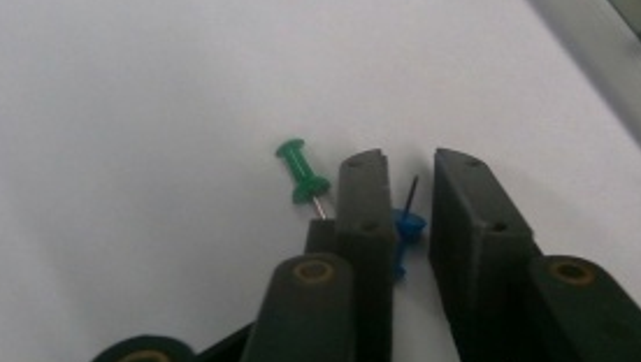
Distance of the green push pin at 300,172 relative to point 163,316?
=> approx. 0.044 m
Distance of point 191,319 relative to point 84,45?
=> approx. 0.071 m
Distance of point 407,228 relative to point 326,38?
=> approx. 0.050 m
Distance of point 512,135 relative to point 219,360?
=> approx. 0.079 m
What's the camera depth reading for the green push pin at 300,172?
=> approx. 0.113 m
